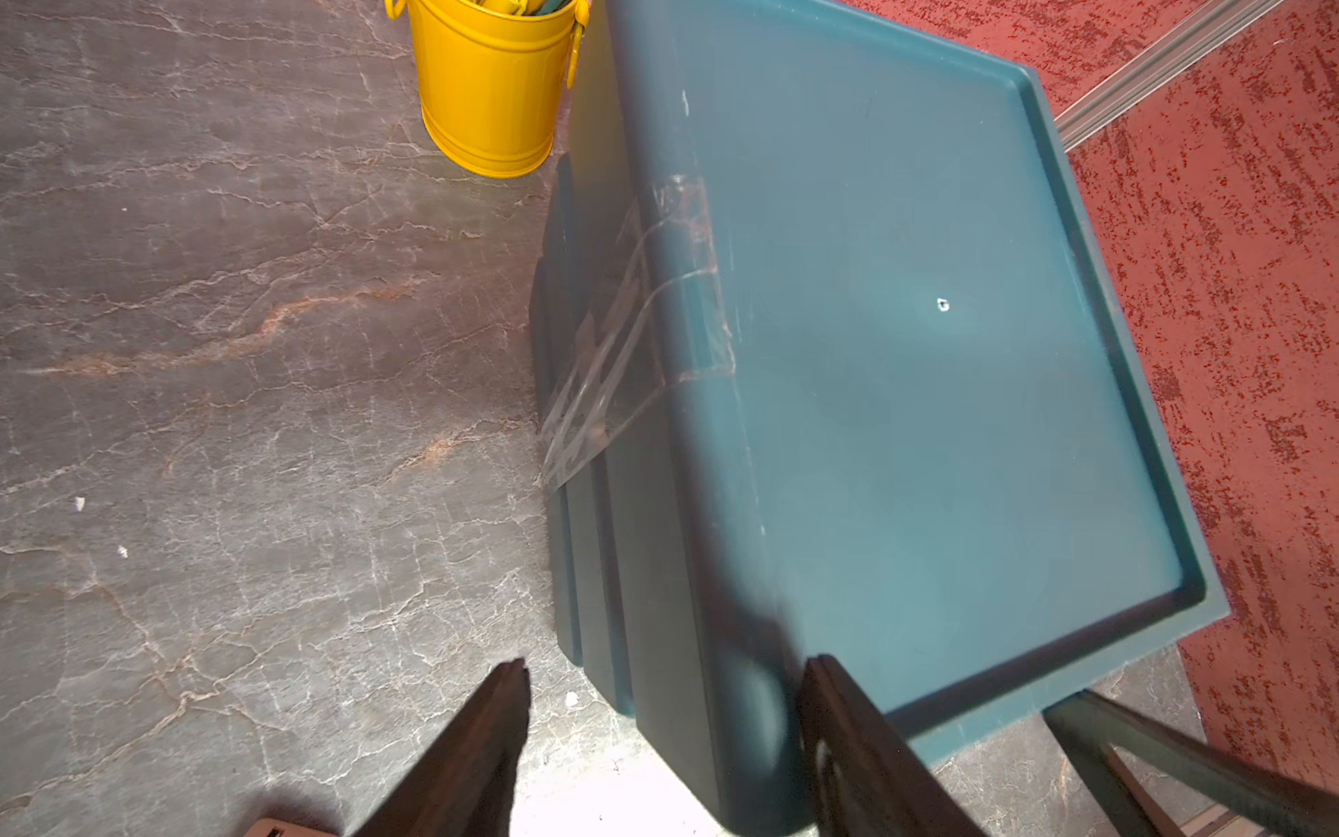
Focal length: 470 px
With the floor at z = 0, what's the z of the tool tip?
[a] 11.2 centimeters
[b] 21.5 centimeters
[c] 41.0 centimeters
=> b
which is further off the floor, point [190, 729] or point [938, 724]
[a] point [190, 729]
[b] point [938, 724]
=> b
